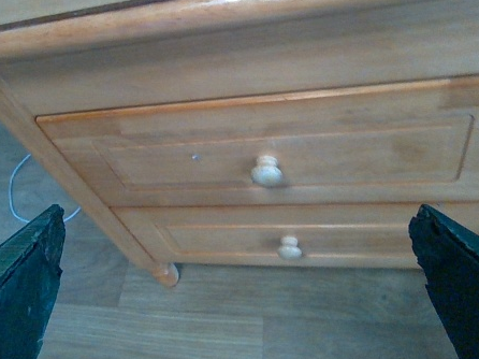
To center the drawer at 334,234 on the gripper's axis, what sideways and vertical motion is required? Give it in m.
Right: 0.133 meters; down: 0.249 meters.
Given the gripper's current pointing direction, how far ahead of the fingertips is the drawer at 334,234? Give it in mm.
241 millimeters.
